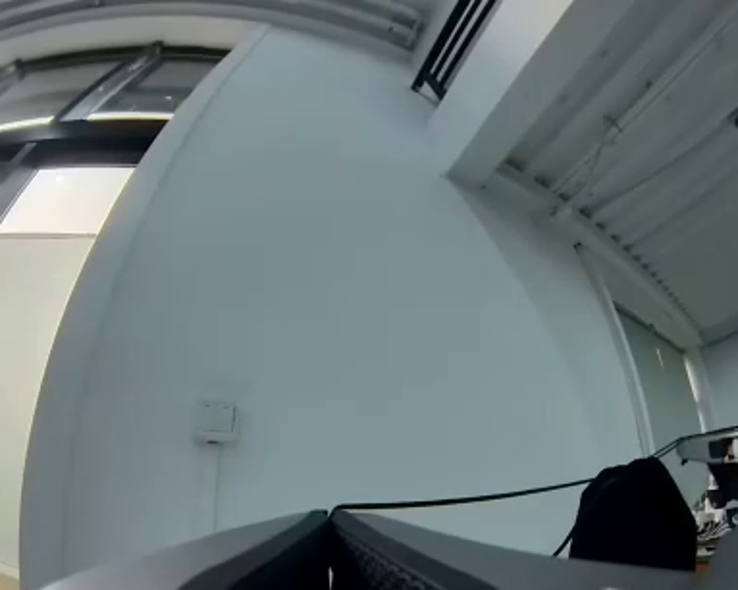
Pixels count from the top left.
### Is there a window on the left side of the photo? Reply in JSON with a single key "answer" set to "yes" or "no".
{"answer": "yes"}

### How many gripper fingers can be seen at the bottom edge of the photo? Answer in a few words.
Two fingers

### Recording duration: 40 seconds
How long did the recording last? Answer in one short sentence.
The recording lasted 40 seconds.

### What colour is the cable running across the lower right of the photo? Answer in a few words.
Black

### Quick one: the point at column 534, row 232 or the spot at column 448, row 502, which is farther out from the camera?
point at column 534, row 232

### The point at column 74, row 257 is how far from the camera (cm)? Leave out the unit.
80.8

